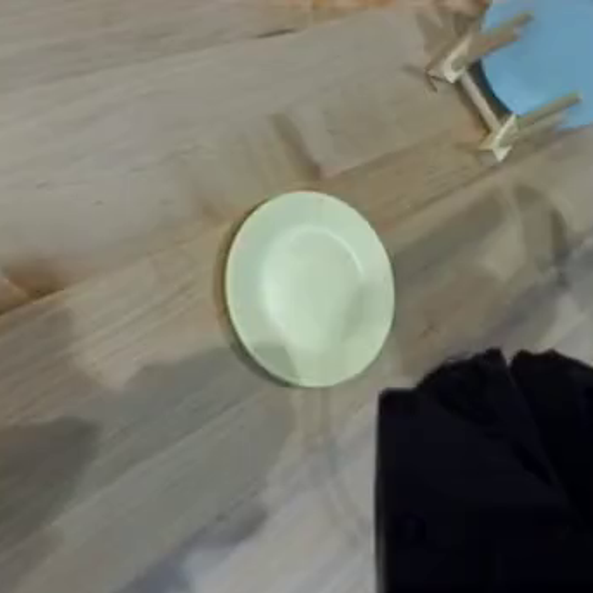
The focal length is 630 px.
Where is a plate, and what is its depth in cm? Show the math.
Pixel: (308, 265)
Endpoints: (309, 192), (309, 386)
Apparent size = 386 − 192 = 194 px
Actual size ≈ 11.5 cm
Depth = focal length × actual size ÷ apparent size = 630 × 11.5 ÷ 194 = 37.3 cm
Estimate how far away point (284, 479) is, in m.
0.353
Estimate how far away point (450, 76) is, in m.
0.445
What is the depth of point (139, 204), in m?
0.320
